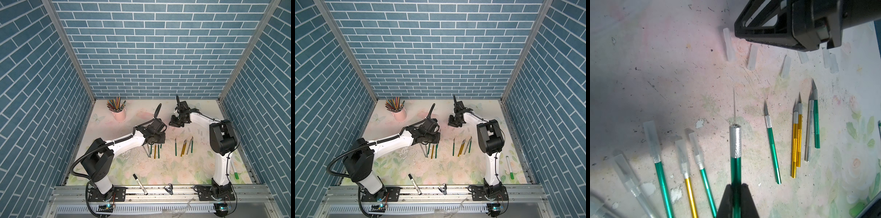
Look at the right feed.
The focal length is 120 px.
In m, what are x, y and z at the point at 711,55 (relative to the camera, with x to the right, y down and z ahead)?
(-0.036, -0.073, 0.186)

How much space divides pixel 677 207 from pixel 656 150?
0.252 feet

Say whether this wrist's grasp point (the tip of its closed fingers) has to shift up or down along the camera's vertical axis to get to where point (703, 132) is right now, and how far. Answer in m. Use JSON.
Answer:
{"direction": "up", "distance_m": 0.023}

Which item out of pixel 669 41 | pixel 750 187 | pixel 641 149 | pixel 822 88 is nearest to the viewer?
pixel 641 149

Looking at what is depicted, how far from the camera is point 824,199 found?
0.241 metres

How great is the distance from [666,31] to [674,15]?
2.5cm

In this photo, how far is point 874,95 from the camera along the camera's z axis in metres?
0.325

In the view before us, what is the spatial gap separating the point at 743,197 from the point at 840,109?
31.4cm

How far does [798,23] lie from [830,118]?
244 mm

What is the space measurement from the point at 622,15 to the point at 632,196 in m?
0.202

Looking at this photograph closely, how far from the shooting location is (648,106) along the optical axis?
0.154 m

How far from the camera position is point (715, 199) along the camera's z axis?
0.563 ft

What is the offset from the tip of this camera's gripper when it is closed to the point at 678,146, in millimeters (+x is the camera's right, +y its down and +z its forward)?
(-75, -9, 65)

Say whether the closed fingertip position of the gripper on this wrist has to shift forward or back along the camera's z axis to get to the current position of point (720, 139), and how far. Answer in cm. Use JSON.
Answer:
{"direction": "forward", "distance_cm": 8.8}

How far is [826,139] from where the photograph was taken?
25.5 centimetres

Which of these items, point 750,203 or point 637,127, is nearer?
point 750,203

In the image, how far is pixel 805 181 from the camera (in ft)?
0.749

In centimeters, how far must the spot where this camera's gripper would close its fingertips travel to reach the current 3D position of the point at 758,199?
13.5

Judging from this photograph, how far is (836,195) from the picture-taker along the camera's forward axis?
25.4 centimetres

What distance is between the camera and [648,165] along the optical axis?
0.489 ft

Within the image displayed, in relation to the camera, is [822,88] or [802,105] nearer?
[802,105]

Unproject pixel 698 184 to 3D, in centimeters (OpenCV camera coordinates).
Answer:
(-5.1, 9.9, 16.6)

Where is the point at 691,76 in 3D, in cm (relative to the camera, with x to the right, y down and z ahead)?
(-6.2, -4.2, 17.4)

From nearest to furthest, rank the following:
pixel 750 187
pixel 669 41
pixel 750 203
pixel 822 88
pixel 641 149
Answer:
1. pixel 750 203
2. pixel 641 149
3. pixel 669 41
4. pixel 750 187
5. pixel 822 88

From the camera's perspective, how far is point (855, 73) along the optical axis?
30.3cm

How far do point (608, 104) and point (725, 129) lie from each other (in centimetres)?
14.2

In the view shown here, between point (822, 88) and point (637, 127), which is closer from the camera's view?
point (637, 127)
